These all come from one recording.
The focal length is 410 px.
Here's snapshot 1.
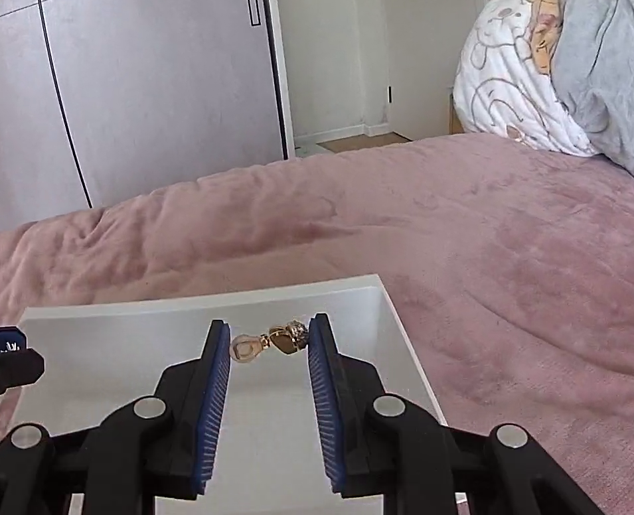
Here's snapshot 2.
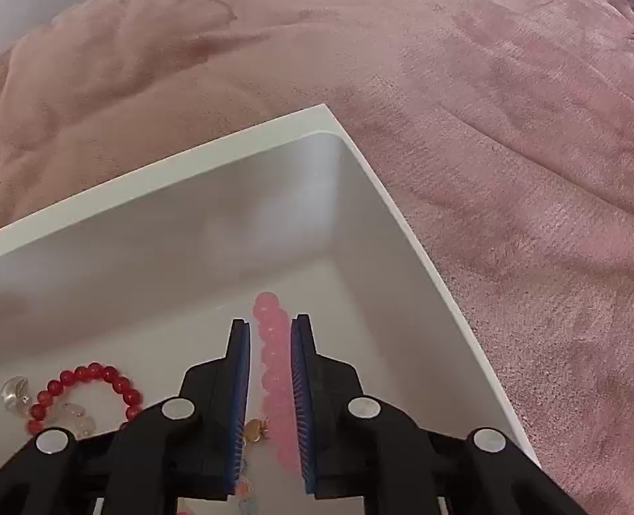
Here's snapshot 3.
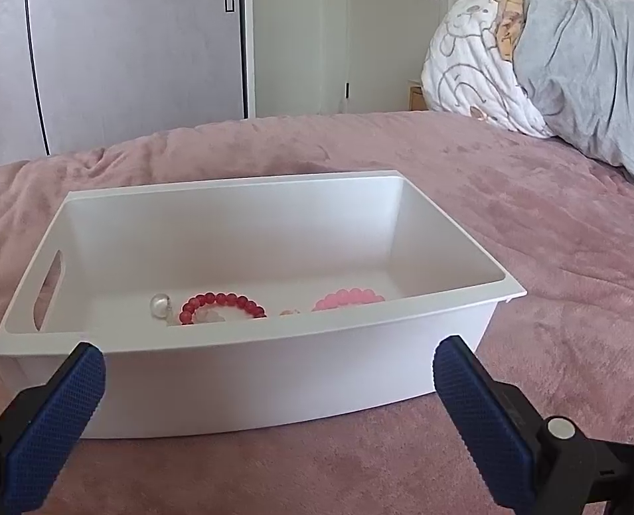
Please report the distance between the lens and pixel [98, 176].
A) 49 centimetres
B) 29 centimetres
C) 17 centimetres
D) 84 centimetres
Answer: A
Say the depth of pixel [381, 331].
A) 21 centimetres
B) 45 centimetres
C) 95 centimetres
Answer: A
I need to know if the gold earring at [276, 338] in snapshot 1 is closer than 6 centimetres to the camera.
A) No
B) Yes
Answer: A
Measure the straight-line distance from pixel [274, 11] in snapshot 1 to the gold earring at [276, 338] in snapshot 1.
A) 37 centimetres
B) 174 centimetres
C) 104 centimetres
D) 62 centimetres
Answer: B
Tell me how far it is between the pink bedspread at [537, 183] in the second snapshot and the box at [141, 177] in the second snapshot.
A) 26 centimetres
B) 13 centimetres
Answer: A
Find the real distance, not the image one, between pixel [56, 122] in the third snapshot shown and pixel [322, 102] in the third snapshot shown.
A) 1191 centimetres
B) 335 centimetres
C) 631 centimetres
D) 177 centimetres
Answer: D
